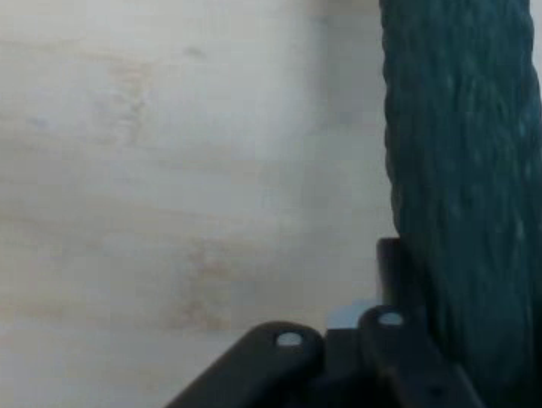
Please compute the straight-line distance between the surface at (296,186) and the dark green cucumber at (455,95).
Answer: 91 millimetres
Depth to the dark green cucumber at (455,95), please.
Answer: 169 millimetres
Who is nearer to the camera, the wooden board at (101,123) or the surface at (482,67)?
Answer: The surface at (482,67)
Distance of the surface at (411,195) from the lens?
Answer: 174 millimetres
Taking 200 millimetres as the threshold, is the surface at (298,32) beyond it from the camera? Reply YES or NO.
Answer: YES
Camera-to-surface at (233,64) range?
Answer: 262 millimetres
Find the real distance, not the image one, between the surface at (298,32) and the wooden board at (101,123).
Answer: 62 millimetres
